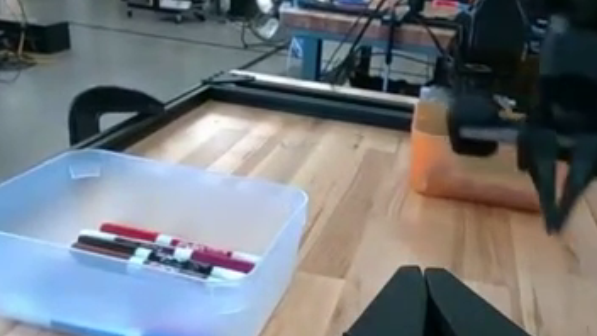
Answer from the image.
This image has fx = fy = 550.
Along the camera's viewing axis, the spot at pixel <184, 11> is 5.39 m out.
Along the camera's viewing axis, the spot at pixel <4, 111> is 3.29 m out.
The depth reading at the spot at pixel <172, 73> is 4.27 m.
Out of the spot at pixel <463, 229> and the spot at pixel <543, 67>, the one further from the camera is the spot at pixel <463, 229>.
